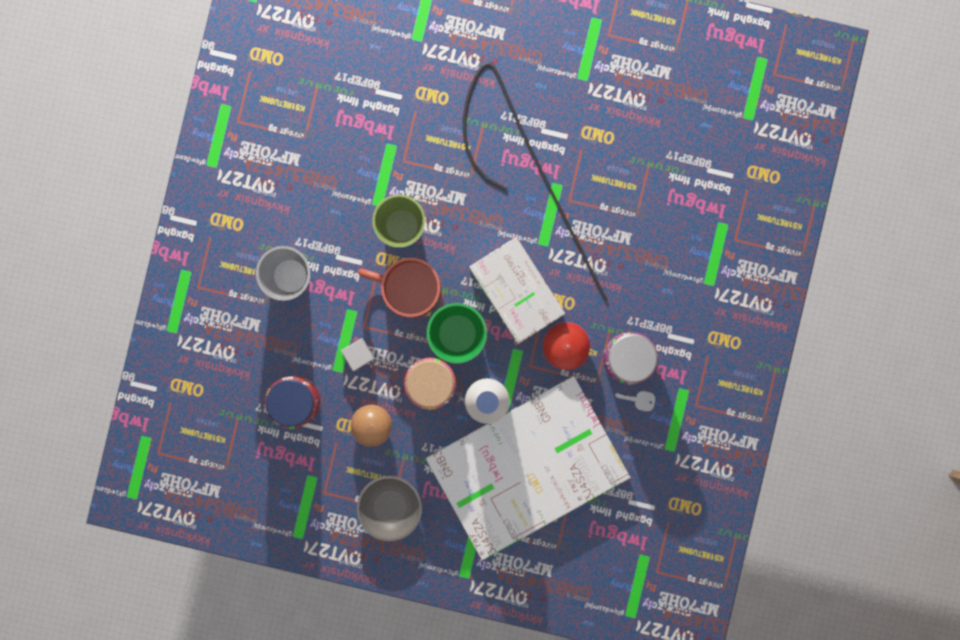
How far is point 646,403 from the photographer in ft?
9.438

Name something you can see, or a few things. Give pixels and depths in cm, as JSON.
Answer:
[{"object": "bottle", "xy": [487, 400], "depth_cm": 271.5}, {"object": "key", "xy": [641, 400], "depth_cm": 287.7}]

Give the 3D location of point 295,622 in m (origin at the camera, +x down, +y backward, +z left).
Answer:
(0.554, -3.823, 0.338)

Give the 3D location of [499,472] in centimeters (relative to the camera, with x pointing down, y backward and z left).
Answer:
(20.8, -285.0, -2.7)

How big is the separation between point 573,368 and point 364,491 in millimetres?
331

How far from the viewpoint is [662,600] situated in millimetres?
2876

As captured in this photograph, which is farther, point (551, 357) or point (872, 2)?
point (872, 2)

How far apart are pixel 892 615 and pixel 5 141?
72.70 inches

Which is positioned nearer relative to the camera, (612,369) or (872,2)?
(612,369)

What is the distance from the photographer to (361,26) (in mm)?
2888

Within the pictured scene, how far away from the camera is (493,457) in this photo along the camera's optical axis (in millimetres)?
2851

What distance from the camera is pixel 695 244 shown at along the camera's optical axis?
2.883 metres

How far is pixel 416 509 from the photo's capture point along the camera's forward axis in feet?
9.381

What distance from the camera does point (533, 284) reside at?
281.3 centimetres

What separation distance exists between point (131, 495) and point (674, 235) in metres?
0.831

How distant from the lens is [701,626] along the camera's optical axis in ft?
9.434

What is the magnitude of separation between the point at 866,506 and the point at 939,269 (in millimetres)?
456

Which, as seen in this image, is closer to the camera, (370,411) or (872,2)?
(370,411)
